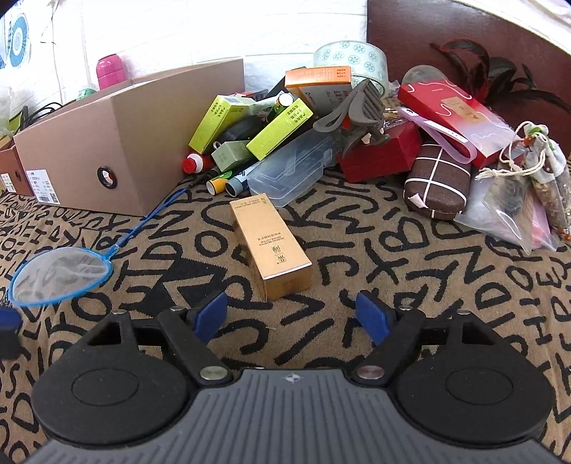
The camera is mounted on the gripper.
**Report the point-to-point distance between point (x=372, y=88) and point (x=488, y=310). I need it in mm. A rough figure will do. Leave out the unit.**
218

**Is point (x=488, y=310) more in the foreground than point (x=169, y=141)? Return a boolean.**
true

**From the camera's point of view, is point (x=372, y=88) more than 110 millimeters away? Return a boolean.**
true

